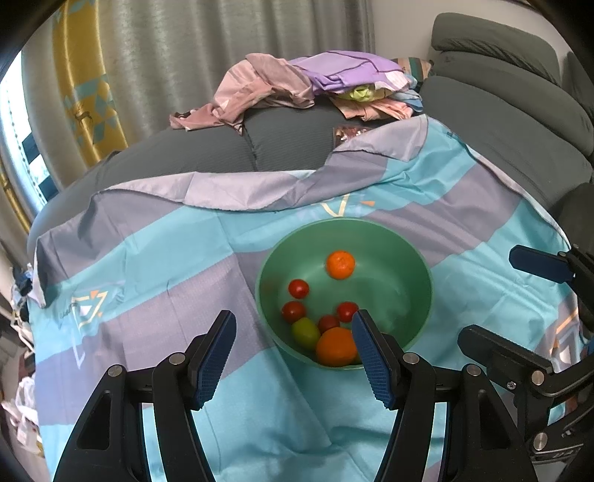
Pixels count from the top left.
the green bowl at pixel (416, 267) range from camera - 259mm.
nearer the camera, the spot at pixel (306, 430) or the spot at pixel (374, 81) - The spot at pixel (306, 430).
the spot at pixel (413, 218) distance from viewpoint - 419mm.
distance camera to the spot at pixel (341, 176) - 491mm.
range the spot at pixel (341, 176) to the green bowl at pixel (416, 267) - 305mm.
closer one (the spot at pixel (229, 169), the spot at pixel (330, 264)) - The spot at pixel (330, 264).
